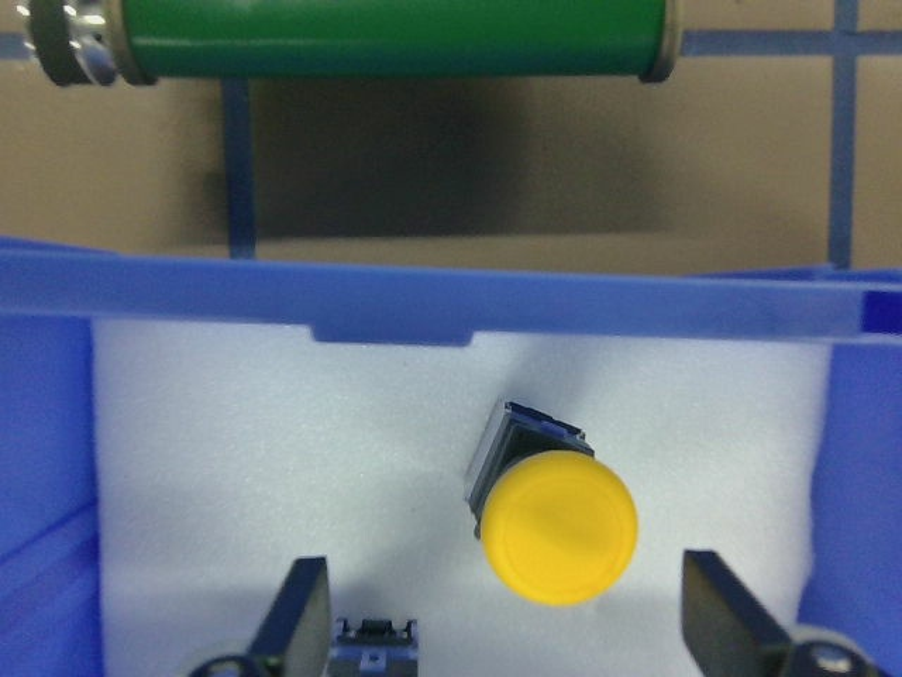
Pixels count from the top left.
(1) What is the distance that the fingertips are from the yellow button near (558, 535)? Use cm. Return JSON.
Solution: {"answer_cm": 1.7}
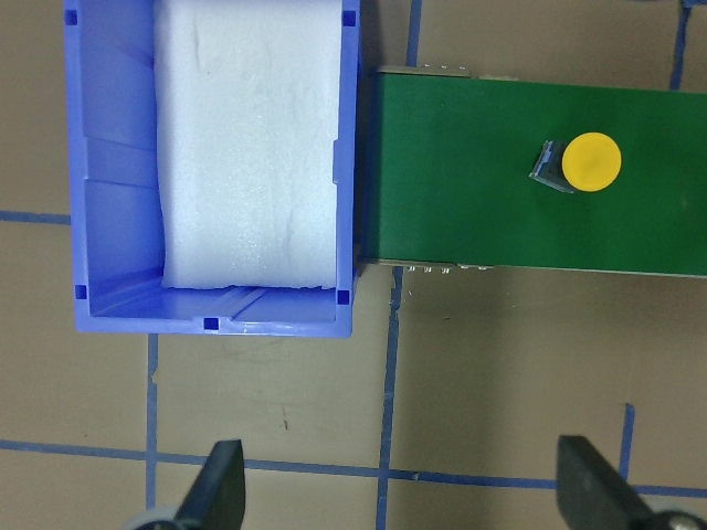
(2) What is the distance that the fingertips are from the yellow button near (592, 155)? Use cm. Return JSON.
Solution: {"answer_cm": 31.6}
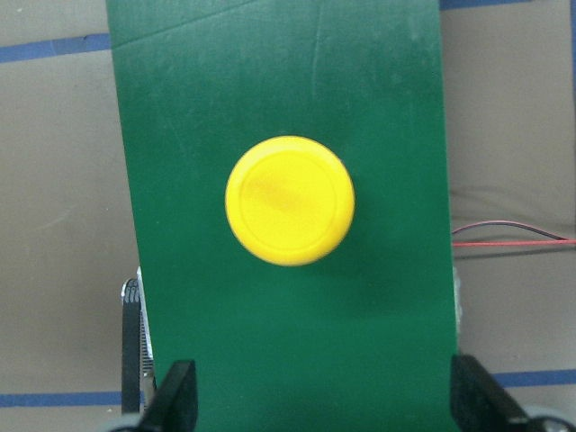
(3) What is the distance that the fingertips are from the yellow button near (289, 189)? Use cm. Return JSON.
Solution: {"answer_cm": 7.0}
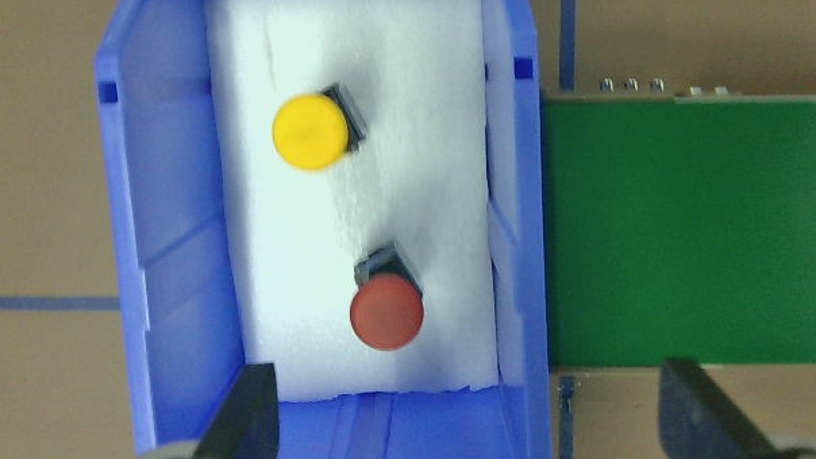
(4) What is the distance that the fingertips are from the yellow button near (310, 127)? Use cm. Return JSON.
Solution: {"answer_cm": 19.3}
